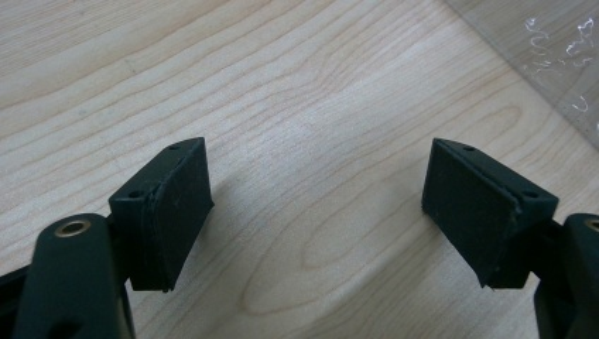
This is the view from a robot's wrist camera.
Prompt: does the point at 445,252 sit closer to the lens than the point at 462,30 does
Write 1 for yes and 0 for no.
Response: 1

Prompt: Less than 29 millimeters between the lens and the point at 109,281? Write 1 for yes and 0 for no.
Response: 0

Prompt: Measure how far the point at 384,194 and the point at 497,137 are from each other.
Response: 52 millimeters.

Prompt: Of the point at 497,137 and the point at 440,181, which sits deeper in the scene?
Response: The point at 497,137.

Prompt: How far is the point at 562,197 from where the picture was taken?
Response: 108 millimeters.

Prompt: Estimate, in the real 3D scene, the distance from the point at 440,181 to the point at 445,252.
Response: 27 millimeters.

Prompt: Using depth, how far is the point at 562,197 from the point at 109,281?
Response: 138 millimeters.

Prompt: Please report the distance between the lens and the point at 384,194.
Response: 107 millimeters.

